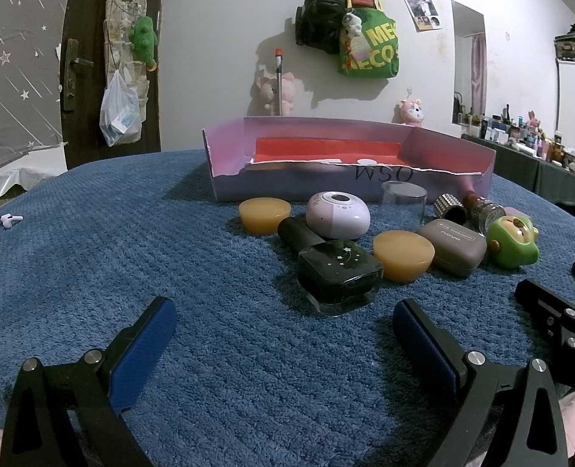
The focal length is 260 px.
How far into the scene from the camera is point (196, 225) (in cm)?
19.4

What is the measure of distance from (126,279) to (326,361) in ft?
0.386

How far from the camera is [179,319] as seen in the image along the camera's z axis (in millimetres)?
110

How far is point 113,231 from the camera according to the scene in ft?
0.595

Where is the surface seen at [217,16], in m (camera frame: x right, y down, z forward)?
(-0.369, -1.159, 1.016)

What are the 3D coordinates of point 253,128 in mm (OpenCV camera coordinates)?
(-56, -173, 407)

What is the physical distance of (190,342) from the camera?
0.322 feet

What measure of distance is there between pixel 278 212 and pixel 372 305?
9.3 centimetres

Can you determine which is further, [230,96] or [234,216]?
[230,96]

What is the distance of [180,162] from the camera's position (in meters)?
0.399

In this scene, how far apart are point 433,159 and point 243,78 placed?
1184mm

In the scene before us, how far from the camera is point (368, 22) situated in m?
0.909

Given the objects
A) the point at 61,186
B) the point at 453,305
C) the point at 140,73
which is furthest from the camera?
the point at 140,73

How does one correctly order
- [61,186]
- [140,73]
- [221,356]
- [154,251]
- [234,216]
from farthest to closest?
1. [140,73]
2. [61,186]
3. [234,216]
4. [154,251]
5. [221,356]

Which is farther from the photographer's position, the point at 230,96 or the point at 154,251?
the point at 230,96

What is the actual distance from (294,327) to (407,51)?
161.3 centimetres

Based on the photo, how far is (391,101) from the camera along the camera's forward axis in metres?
1.259

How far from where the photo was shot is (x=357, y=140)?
42.0 cm

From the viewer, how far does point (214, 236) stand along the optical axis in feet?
0.589

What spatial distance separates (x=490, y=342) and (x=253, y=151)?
0.410 m

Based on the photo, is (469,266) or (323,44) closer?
(469,266)

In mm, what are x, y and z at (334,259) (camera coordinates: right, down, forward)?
(22, 12, 122)

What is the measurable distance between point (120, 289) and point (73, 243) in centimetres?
9.2
